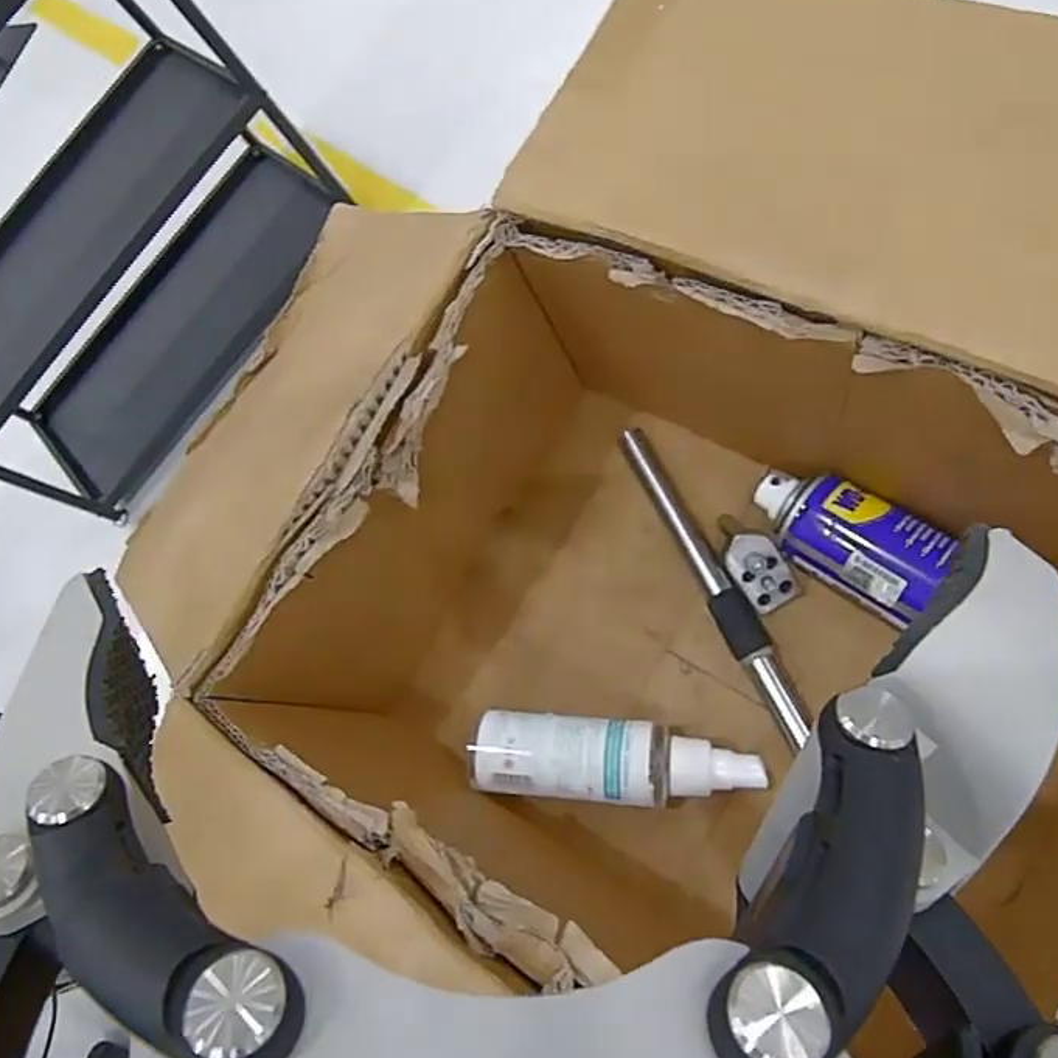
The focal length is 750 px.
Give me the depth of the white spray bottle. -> 34.1 centimetres
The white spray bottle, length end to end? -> 13.8 centimetres
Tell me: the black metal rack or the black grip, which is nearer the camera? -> The black grip
